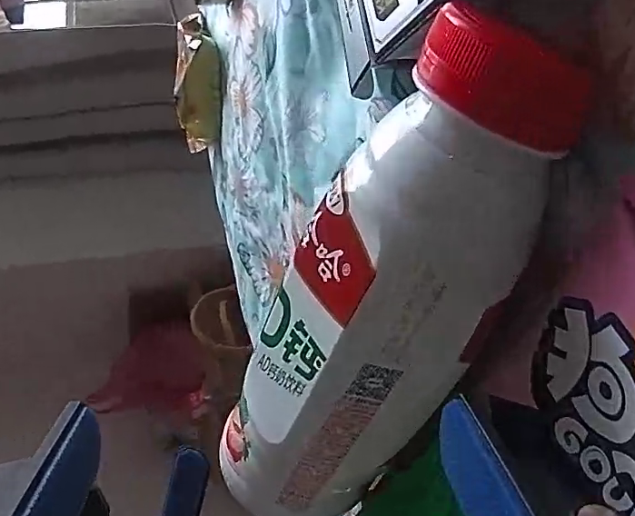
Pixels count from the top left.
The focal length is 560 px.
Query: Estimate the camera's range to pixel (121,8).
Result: 215 cm
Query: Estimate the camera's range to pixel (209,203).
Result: 136 cm
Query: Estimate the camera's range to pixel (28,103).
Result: 110 cm
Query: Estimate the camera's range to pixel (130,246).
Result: 124 cm
